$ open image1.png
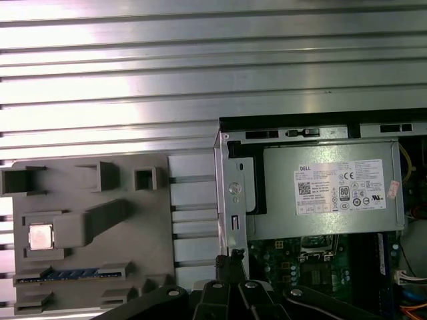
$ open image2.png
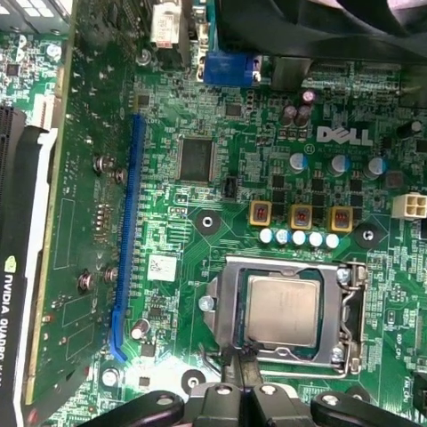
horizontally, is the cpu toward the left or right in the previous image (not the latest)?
Left
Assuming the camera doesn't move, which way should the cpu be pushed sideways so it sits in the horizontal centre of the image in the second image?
Left
